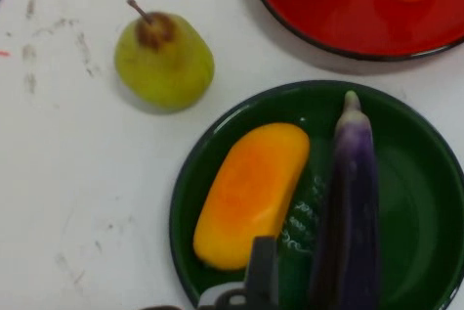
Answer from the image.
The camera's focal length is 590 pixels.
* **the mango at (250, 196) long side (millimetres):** 118
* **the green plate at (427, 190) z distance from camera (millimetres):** 459
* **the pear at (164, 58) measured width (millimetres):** 77
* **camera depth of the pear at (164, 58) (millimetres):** 443
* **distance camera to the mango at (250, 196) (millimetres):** 420
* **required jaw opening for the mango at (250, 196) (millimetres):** 57
